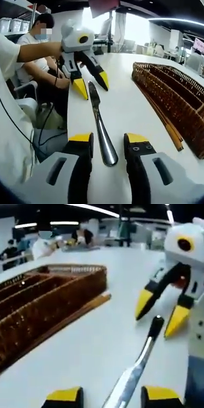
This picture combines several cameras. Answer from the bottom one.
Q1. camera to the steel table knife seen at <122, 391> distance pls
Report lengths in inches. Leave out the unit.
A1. 4.3

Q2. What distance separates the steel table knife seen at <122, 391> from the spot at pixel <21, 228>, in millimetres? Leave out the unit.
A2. 4124

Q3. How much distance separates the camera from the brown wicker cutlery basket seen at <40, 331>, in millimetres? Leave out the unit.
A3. 186

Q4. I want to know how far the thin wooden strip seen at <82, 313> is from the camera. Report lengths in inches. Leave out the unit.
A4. 9.2

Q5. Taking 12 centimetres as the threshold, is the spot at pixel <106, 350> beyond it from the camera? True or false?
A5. True.

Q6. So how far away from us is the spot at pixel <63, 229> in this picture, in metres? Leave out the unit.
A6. 3.787

